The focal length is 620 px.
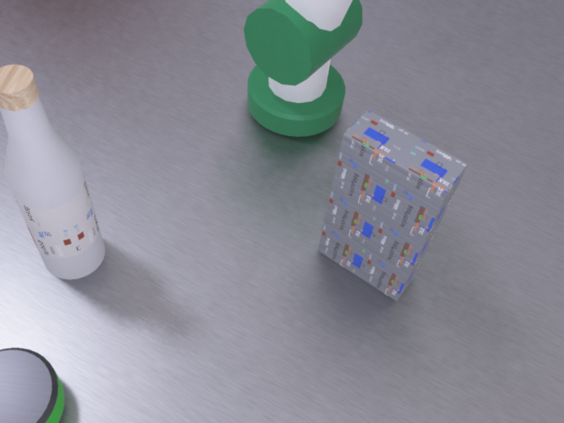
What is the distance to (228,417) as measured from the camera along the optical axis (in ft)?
1.77

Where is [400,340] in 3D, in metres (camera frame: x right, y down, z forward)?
(0.114, 0.124, 0.596)

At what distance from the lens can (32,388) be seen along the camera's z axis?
50.8 centimetres

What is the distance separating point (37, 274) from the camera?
1.999 feet

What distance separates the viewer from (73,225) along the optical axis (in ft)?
1.79

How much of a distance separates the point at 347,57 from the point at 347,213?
1.106 ft

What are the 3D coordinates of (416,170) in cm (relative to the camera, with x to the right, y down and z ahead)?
(10.6, -3.2, 49.0)

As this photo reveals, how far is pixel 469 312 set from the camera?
62.0cm

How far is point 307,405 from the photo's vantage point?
0.55 m

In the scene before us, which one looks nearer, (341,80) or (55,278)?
(55,278)

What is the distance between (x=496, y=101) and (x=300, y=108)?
0.889ft

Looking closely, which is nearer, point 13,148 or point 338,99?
point 13,148

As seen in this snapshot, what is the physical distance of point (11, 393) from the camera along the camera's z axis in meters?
0.50

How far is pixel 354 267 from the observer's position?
62.7 cm

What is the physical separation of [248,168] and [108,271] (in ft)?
0.64

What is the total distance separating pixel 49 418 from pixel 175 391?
10.6 cm

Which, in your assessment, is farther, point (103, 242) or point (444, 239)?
point (444, 239)
